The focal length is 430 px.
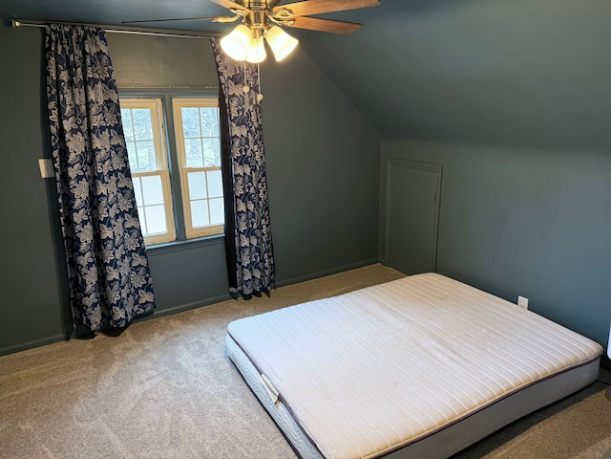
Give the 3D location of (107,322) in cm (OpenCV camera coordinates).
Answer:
(-158, 74, 340)

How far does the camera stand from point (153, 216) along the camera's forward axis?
361cm

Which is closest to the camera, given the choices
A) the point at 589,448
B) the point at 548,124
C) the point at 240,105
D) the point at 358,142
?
the point at 589,448

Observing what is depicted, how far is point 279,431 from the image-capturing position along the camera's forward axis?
2.35m

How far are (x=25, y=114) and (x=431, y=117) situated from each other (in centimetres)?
302

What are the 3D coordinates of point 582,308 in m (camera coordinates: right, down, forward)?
(1.88, 0.53, 2.89)

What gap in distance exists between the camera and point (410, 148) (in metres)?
4.12

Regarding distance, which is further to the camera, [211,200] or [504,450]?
[211,200]

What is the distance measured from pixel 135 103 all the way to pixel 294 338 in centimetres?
217

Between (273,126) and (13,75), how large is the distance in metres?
1.93

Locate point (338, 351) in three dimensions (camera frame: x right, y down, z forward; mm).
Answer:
(201, 742, 2604)

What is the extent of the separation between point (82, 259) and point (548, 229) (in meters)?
3.36

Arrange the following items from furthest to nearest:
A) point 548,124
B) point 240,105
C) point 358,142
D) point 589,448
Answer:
point 358,142 → point 240,105 → point 548,124 → point 589,448

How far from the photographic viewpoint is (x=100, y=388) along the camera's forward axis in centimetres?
274

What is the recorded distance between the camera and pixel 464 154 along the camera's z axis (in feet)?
11.8

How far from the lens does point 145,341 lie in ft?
10.8

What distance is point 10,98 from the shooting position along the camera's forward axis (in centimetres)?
285

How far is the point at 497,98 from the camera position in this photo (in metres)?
2.83

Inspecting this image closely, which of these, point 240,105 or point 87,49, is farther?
point 240,105

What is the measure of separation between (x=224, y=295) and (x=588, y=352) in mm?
2799

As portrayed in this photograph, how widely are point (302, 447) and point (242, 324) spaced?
1049mm

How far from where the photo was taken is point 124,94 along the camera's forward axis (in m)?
3.22
